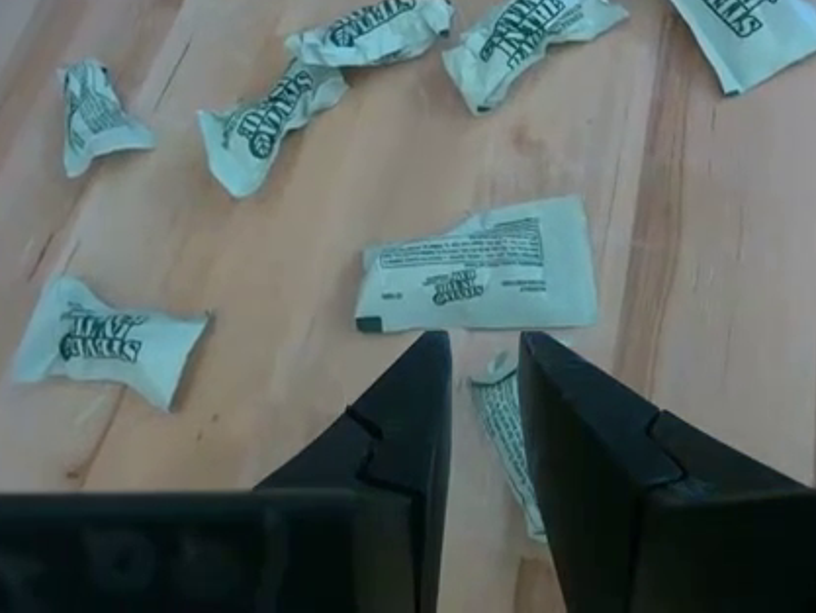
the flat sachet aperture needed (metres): 0.030
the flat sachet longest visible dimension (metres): 0.060
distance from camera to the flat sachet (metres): 0.163
